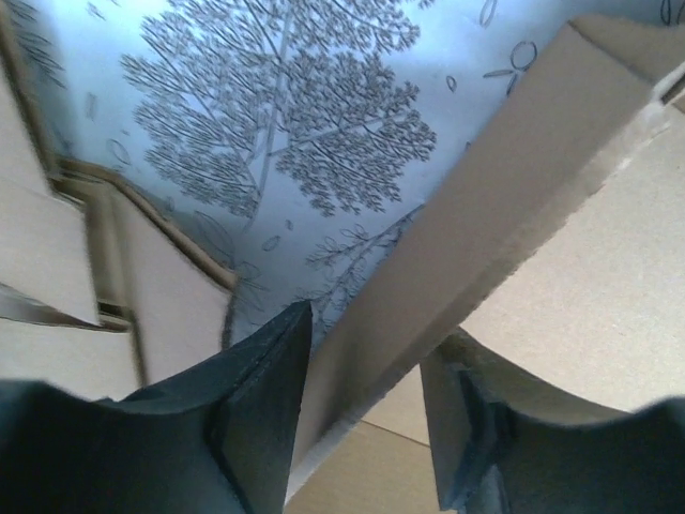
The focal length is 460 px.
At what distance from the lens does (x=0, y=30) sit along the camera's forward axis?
0.107 meters

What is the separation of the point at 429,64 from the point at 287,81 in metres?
0.040

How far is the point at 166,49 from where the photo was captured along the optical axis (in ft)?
0.422

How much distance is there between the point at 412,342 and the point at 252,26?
0.297 feet

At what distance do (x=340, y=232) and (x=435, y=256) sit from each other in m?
0.053

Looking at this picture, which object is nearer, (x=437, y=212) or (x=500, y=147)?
(x=500, y=147)

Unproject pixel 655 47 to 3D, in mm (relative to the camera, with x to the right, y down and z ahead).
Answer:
(50, -33, 70)

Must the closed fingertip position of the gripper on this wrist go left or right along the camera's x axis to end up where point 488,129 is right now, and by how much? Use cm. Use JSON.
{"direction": "right", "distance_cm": 3.4}

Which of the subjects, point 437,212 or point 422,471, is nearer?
point 437,212

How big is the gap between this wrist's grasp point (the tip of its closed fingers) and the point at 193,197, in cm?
7.0

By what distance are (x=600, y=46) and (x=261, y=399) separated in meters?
0.097

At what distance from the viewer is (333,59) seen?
12.4 centimetres

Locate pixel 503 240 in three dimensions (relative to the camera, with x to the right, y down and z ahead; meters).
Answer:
(0.030, -0.003, 0.083)

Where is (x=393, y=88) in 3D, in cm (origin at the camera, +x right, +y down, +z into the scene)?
(1.4, -4.7, 12.7)

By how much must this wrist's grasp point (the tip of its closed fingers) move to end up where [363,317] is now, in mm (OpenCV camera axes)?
(1, -1, 0)

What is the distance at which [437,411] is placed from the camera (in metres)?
0.119

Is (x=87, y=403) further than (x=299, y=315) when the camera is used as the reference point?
No

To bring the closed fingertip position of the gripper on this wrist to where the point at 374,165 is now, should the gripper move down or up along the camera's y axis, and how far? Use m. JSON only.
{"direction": "up", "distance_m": 0.049}

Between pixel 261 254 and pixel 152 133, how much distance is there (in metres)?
0.054

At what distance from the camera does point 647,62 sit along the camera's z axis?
0.225 ft

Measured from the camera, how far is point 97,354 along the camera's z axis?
191 mm

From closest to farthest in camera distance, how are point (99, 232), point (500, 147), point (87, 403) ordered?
point (87, 403)
point (500, 147)
point (99, 232)

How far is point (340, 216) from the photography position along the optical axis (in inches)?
6.14

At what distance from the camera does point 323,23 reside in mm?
119

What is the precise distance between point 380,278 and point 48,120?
11.5 centimetres

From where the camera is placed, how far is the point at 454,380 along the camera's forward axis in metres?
0.094

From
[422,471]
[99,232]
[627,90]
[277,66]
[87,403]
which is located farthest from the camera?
[422,471]
